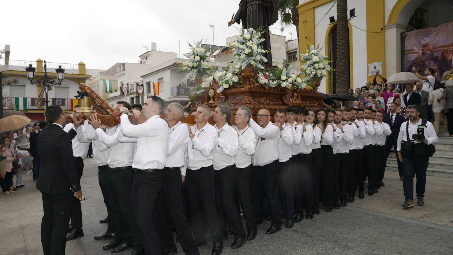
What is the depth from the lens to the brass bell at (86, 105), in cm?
422.3
